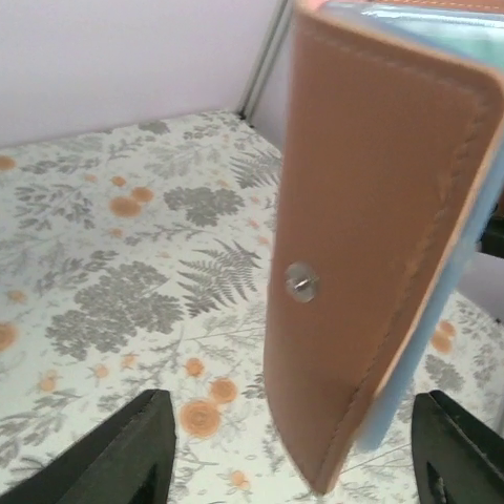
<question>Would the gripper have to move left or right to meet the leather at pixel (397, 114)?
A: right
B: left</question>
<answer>A</answer>
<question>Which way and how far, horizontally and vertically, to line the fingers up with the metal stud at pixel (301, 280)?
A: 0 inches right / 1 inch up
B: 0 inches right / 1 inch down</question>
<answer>A</answer>
